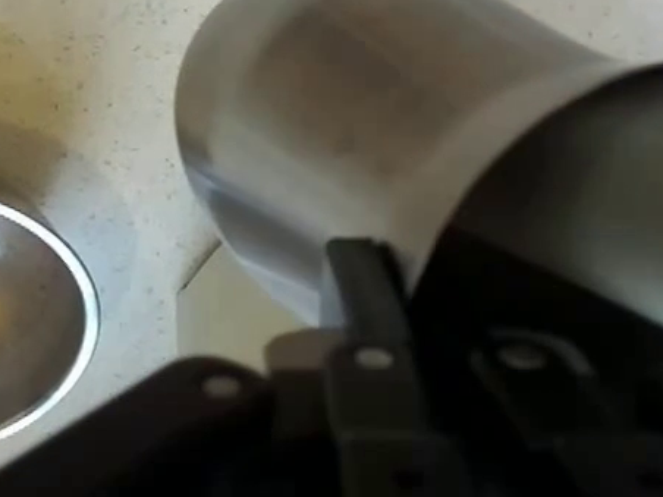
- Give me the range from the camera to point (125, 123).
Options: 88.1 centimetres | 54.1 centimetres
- 54.1 centimetres
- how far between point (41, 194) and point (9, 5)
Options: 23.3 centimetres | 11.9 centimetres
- 11.9 centimetres
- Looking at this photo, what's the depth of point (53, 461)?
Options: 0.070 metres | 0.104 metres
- 0.104 metres
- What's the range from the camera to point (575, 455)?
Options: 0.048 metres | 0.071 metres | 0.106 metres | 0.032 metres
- 0.106 metres
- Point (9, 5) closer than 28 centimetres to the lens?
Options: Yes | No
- No
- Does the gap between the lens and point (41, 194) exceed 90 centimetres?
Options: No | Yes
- No
